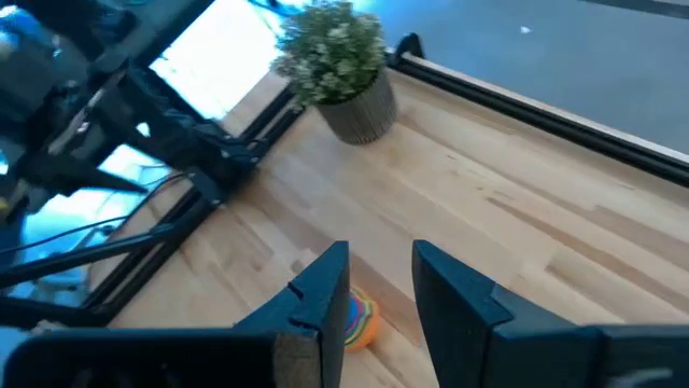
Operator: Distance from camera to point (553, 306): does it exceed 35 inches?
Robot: No
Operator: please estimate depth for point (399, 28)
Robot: ~81.3 inches
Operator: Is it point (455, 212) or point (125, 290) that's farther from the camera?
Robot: Point (125, 290)
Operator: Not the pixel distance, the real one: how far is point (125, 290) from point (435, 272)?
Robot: ~29.4 inches
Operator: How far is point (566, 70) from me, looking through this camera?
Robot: ~60.7 inches
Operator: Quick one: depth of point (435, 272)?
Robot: ~3.3 inches
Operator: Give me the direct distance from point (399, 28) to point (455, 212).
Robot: ~73.2 inches
